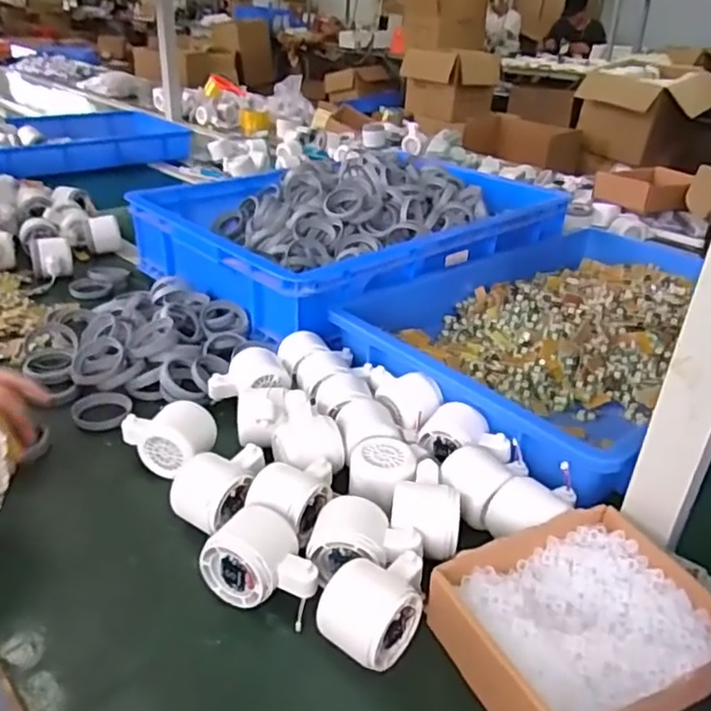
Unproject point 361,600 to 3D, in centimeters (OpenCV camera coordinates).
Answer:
(0.4, 16.0, 42.7)

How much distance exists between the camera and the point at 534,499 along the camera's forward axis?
53.1 centimetres

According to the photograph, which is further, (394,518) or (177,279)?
(177,279)

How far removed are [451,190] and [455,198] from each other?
0.051 ft

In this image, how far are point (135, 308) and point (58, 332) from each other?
0.093 m

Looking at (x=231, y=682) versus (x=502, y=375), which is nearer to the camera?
(x=231, y=682)

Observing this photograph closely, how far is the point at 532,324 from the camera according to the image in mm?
819

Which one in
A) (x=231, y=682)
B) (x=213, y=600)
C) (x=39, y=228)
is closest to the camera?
(x=231, y=682)

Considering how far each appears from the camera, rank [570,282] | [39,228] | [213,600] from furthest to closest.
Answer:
[39,228] → [570,282] → [213,600]

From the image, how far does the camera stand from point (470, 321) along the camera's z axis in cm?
86.5

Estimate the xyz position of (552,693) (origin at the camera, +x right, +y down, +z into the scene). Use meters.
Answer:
(0.121, 0.208, 0.401)

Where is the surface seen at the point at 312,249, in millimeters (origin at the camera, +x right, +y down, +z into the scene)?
(-59, -145, 892)

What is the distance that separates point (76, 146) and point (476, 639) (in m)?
1.514

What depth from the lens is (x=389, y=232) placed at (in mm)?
913

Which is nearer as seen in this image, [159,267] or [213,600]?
[213,600]

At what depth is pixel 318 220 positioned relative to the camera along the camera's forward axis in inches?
36.75

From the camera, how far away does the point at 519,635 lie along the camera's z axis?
1.403 feet

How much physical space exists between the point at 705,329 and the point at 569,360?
1.147 feet

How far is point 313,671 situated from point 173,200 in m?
0.752

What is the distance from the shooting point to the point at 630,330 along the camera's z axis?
804mm

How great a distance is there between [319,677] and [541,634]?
15.0 centimetres

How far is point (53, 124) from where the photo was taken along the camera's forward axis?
5.679ft

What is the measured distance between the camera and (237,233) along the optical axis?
41.06 inches
